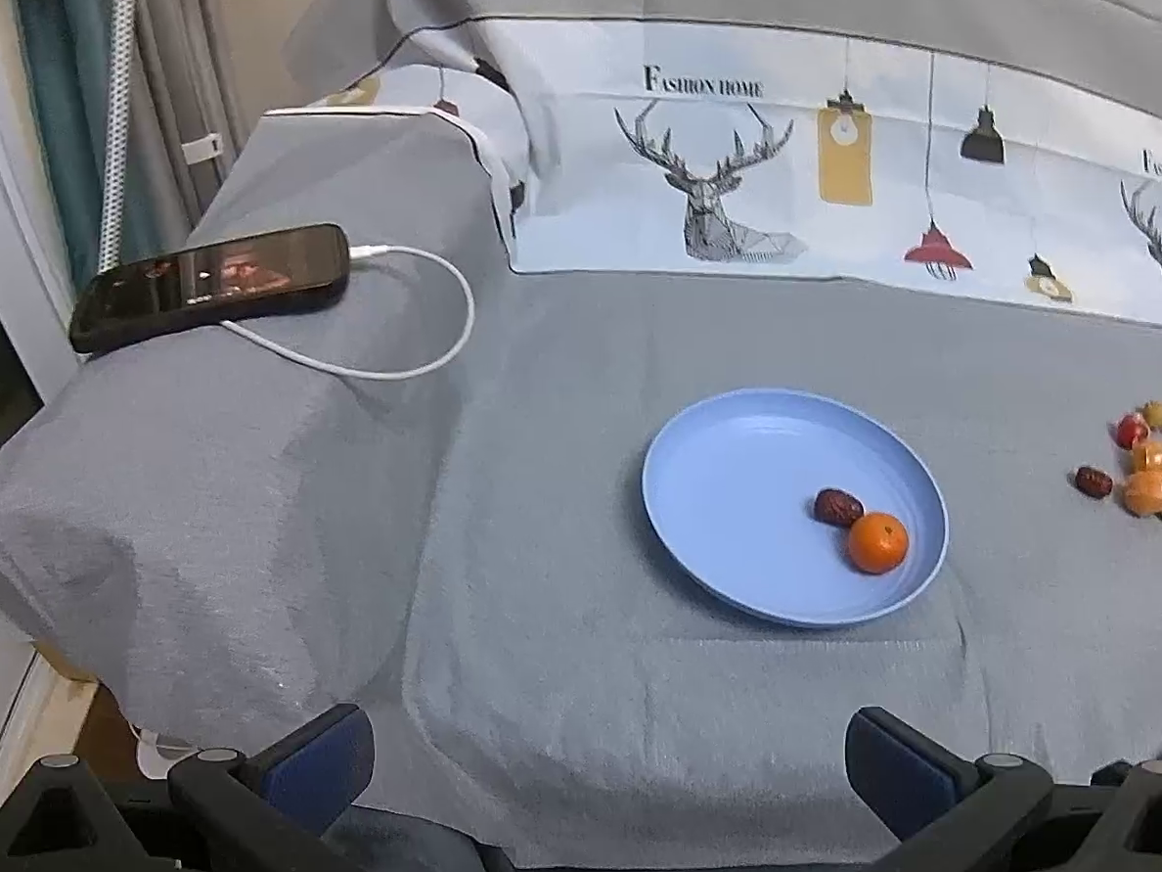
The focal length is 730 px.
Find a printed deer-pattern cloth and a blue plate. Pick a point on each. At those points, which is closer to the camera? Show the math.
Printed deer-pattern cloth: pixel (832, 168), depth ≈ 69.2 cm
Blue plate: pixel (735, 472), depth ≈ 48.2 cm
Compare the depths: 48.2 < 69.2
Closer: blue plate
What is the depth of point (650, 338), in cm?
59.7
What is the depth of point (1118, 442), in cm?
52.3
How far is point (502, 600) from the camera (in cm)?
42.2
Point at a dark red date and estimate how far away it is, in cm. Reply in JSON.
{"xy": [837, 506], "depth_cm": 44.7}
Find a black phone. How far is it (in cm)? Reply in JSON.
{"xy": [211, 283], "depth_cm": 33.6}
